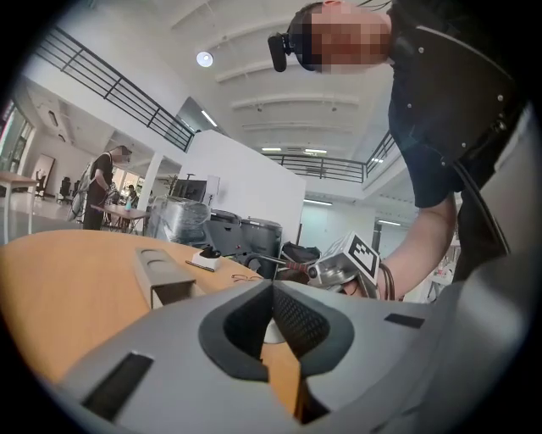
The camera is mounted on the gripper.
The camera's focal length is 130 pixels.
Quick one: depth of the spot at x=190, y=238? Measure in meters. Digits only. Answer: 1.48
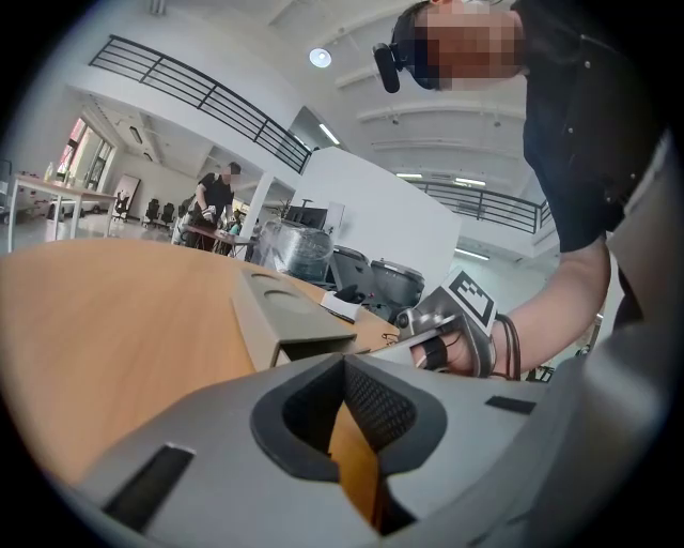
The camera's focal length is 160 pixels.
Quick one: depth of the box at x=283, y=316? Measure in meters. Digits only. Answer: 0.22
